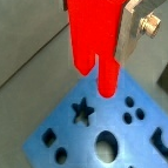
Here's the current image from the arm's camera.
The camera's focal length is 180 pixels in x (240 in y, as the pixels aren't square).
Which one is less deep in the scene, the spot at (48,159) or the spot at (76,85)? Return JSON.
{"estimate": "spot at (48,159)"}
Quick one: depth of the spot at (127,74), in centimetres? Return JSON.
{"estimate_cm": 39.3}
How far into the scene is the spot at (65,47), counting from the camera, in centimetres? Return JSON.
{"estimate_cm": 47.4}
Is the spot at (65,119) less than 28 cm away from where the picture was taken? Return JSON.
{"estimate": false}
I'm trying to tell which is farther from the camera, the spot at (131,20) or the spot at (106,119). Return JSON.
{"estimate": "spot at (106,119)"}
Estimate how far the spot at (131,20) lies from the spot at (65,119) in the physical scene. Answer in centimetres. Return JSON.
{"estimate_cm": 26.6}
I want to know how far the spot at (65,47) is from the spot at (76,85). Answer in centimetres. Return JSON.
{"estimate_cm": 12.3}
